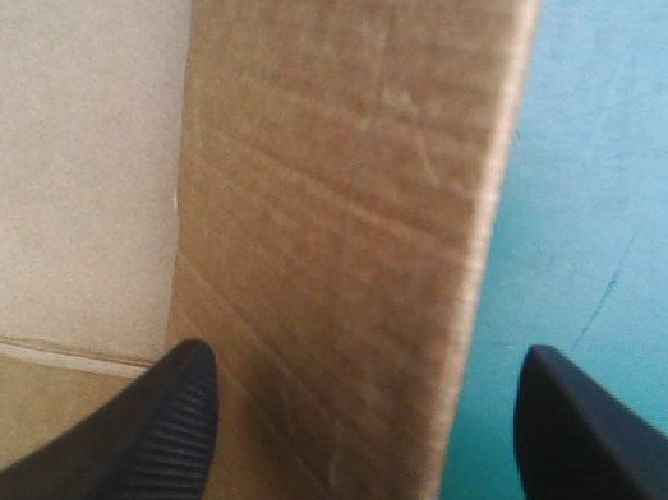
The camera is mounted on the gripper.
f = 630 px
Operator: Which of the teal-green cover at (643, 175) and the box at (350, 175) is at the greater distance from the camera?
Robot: the teal-green cover
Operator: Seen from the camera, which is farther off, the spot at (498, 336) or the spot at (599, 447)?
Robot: the spot at (498, 336)
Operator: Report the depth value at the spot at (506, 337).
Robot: 18.8 cm
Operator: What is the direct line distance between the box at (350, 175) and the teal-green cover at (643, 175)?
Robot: 10.9 cm
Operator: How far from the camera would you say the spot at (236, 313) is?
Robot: 14.4 cm
